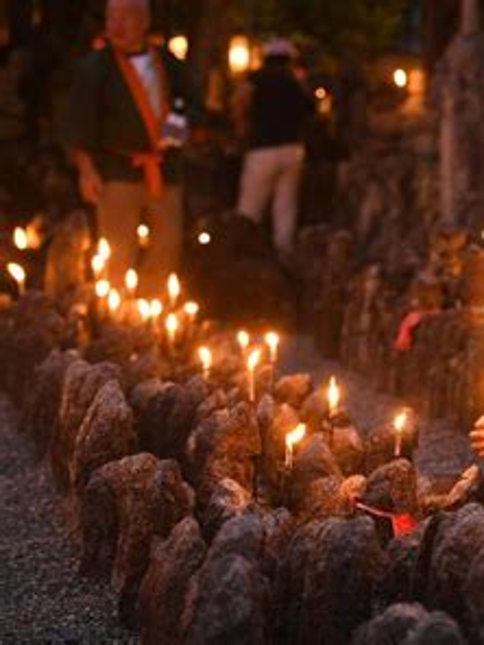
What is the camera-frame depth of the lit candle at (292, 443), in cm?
940.6
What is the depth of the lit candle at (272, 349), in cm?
1242.7
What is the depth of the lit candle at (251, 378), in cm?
1093.2
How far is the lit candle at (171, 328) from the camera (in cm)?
1367.6
